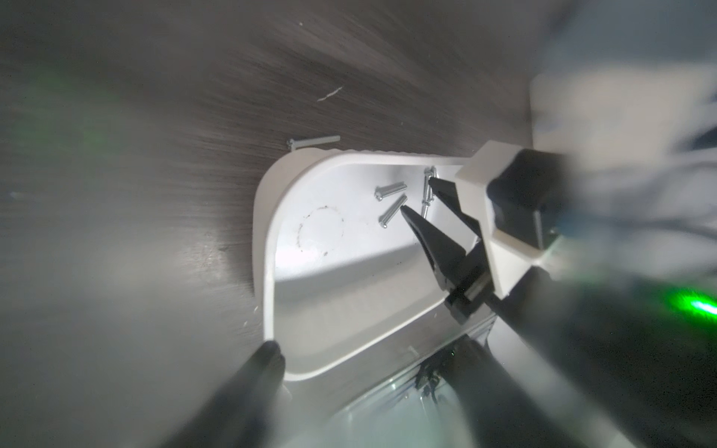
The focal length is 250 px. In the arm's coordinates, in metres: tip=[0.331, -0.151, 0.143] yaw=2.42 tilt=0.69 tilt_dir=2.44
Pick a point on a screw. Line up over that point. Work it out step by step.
Screw: pixel (384, 218)
Where the gripper would land: (250, 229)
Error right in the image: about 0.134 m
Error up in the image: about -0.031 m (as if seen from straight overhead; perspective puts the point's pixel above the landing spot)
Image right, in the arm's axes = (cos(yaw), sin(yaw)) = (cos(2.42), sin(2.42)) = (-0.751, 0.661)
Image up, in the arm's axes = (-sin(yaw), cos(yaw)) = (-0.661, -0.751)
Move = error right * image right + error up * image up = 0.134 * (-0.751, 0.661) + (-0.031) * (-0.661, -0.751) = (-0.080, 0.112) m
Goal = tip + move = (0.331, -0.151) + (-0.080, 0.112) = (0.251, -0.039) m
Length of the move = sqrt((-0.080)^2 + 0.112^2) = 0.138 m
Lined up before the move (within 0.02 m)? 0.138 >= 0.02, so no
